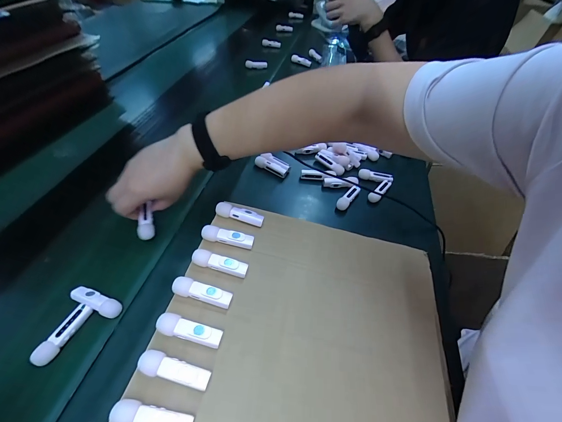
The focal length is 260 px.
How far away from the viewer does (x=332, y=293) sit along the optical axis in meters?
0.312

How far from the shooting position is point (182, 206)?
40.5 centimetres

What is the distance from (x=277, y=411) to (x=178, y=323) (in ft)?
0.401

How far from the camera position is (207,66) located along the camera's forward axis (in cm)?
79.0

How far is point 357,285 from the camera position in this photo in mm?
322

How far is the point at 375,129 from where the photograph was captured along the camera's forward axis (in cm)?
27.7

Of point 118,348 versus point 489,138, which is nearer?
point 489,138

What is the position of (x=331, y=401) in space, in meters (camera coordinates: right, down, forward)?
(0.046, 0.173, 0.237)

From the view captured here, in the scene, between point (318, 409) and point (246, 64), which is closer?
point (318, 409)

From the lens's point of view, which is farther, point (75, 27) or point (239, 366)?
point (75, 27)

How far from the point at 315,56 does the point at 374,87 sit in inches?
26.09

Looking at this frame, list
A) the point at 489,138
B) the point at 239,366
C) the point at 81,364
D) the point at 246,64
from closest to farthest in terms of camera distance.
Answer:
the point at 489,138 < the point at 239,366 < the point at 81,364 < the point at 246,64

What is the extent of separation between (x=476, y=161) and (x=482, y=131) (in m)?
0.027

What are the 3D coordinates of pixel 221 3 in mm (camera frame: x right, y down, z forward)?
(-276, -967, 1218)

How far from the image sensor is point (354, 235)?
370mm

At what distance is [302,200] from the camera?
464mm

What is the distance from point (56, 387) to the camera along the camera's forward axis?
272 mm

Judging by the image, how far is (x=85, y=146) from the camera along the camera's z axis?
21.66 inches

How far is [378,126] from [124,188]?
31.4cm

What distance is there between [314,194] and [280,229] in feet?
0.473

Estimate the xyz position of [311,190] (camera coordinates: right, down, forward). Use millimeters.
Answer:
(57, -37, 482)

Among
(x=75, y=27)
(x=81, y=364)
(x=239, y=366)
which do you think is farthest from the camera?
(x=75, y=27)

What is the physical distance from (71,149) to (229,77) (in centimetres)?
49.1
